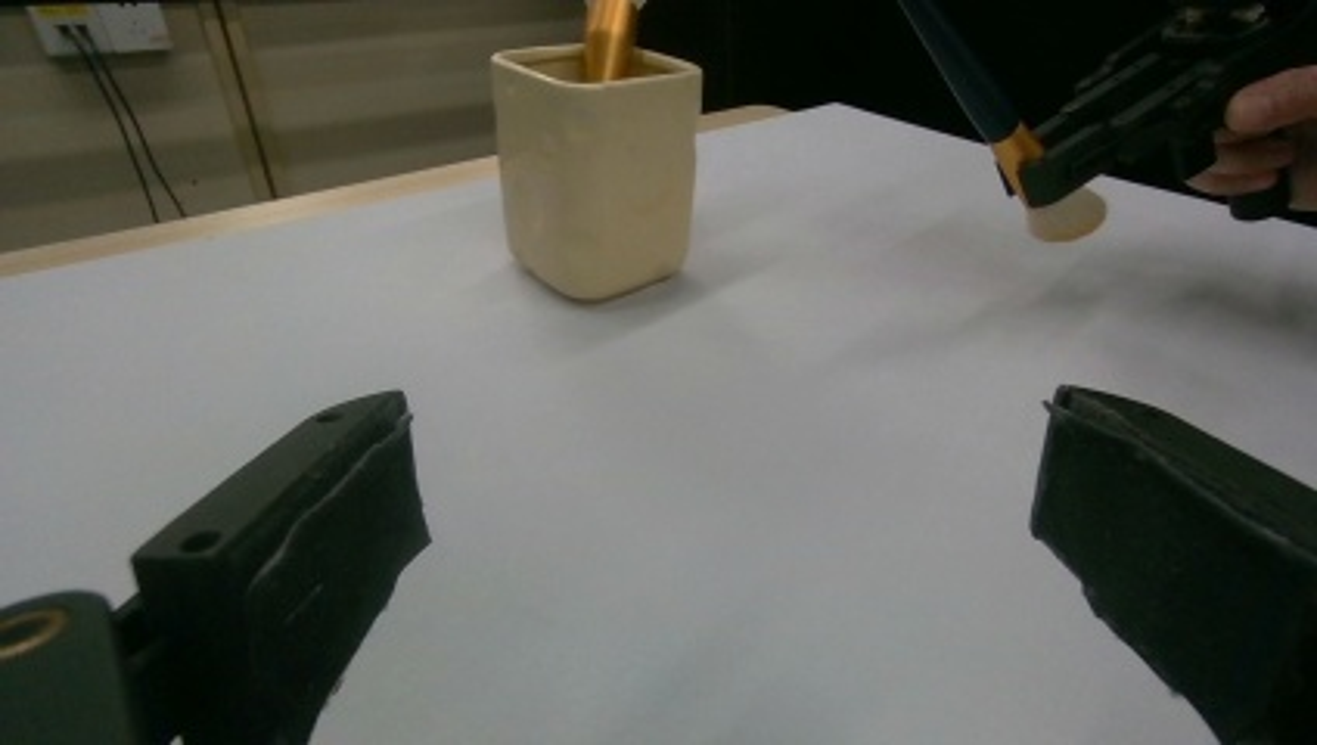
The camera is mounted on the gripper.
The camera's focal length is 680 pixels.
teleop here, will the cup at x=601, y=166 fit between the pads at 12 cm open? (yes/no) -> yes
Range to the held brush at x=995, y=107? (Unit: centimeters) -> 30.2 cm or so.
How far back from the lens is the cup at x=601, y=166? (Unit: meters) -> 0.300 m or so.
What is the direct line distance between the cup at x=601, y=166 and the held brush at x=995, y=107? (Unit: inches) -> About 7.1 in.
